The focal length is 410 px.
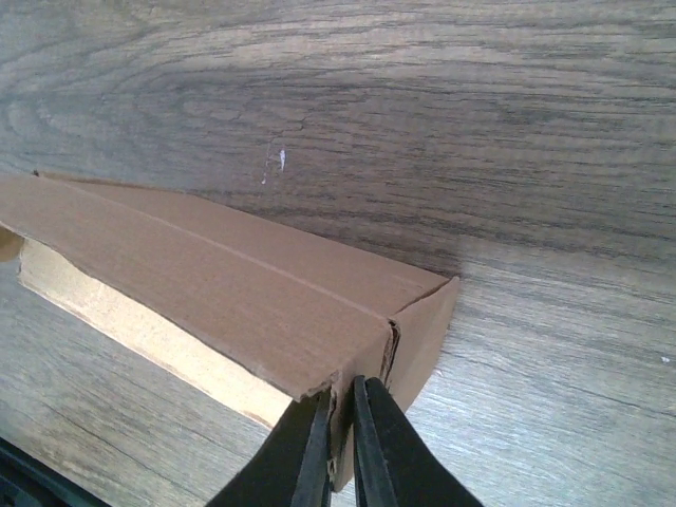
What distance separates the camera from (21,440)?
340mm

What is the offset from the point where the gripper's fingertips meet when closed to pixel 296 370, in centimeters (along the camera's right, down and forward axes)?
(-0.9, -1.2, -1.6)

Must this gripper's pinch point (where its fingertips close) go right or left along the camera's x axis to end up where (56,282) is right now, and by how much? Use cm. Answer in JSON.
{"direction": "left", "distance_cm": 11.5}

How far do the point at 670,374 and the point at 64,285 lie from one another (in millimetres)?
245

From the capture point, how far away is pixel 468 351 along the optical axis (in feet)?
0.642

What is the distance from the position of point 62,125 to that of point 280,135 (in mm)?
200

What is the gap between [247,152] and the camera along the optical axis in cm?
24.7

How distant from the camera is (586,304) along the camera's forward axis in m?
0.176

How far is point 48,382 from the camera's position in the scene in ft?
1.070

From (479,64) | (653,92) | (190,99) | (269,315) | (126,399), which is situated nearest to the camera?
(269,315)

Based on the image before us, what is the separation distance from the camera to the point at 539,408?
0.601ft

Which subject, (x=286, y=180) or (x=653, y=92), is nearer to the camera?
(x=653, y=92)

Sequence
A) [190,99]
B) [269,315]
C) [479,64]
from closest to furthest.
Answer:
[269,315] < [479,64] < [190,99]

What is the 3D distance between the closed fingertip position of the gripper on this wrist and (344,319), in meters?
0.019

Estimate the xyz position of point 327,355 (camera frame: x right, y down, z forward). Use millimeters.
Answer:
(-2, 21, 86)

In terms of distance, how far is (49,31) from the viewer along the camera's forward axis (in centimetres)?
32.4

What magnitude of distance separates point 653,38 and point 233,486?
0.709ft

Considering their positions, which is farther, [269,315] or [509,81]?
[509,81]

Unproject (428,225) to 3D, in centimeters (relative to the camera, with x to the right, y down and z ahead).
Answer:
(4.5, -1.4, 20.3)

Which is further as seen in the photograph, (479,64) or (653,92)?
(479,64)

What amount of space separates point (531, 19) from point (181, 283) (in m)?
0.188

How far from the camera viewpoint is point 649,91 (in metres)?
0.167

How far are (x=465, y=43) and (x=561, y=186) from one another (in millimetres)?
82

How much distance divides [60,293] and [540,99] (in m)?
0.220

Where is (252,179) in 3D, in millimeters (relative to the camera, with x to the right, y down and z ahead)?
(-49, -44, 245)

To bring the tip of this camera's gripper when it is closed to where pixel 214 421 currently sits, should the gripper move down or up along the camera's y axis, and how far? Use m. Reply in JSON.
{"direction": "down", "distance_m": 0.072}

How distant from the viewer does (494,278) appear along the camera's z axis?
0.191m
